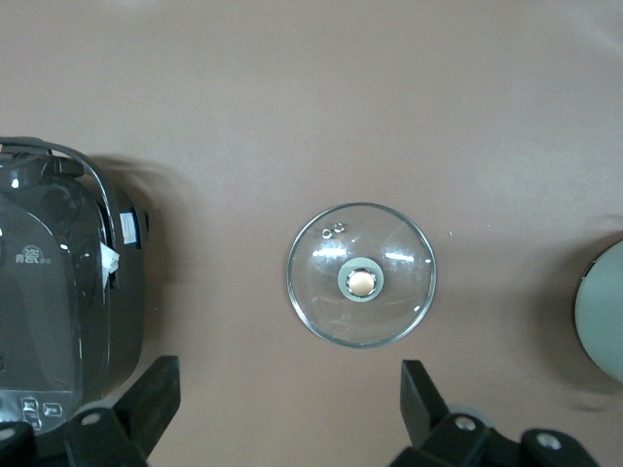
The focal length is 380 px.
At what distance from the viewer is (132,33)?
60.4cm

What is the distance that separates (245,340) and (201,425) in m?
0.180

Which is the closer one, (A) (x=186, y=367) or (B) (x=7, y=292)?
(B) (x=7, y=292)

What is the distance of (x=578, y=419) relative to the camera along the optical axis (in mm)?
619

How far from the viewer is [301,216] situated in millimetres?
618

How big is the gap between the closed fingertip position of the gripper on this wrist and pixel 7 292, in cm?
45.1

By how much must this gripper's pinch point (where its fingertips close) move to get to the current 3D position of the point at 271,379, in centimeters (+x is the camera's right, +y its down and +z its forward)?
(-6.4, 18.3, 48.4)

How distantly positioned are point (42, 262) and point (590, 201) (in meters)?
0.771

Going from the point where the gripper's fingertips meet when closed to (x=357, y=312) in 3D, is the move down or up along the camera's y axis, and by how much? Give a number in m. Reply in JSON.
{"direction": "down", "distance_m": 0.063}

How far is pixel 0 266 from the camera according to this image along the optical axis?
0.440 m

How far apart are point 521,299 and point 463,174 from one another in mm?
223

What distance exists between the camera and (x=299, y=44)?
1.942 feet

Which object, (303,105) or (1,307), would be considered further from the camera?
(303,105)

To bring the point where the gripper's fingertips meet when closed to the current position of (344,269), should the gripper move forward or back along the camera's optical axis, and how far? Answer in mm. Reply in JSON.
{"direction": "forward", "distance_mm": 443}

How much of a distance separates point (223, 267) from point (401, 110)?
38.5 centimetres

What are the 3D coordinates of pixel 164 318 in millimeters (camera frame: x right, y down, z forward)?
(-258, 140, 649)

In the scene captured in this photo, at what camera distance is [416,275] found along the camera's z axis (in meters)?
0.615

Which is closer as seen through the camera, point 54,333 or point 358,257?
point 54,333

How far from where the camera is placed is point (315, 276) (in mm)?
626

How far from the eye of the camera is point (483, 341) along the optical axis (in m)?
0.618

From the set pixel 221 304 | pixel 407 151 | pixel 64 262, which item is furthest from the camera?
pixel 221 304

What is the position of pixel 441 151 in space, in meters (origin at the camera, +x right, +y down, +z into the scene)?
(0.200, -0.137, 0.595)

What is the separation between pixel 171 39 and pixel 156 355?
1.741 ft

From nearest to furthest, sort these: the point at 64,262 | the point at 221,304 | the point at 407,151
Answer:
the point at 64,262
the point at 407,151
the point at 221,304

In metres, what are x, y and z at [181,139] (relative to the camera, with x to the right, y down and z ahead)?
(-0.218, -0.161, 0.617)

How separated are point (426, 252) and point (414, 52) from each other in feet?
1.035

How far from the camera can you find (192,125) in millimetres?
613
